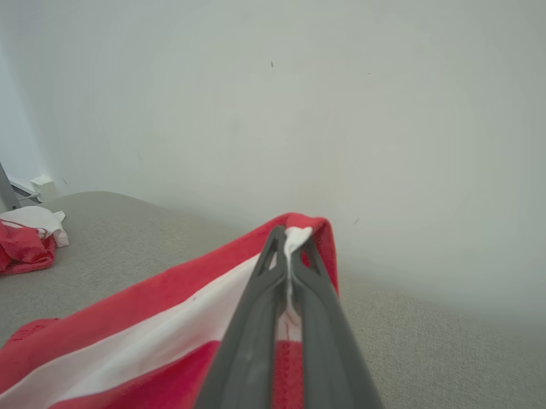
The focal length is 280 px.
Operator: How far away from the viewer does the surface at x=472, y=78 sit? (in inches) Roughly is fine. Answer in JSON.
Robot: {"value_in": 14}
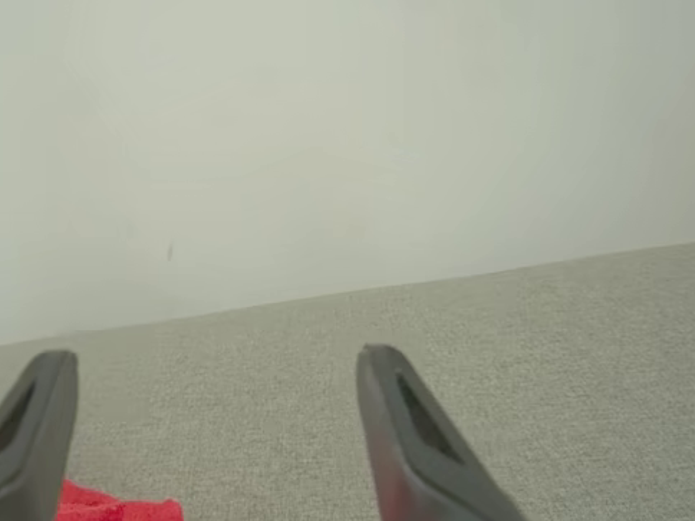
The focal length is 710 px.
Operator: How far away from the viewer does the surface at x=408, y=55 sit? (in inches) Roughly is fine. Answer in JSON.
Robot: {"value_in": 25}
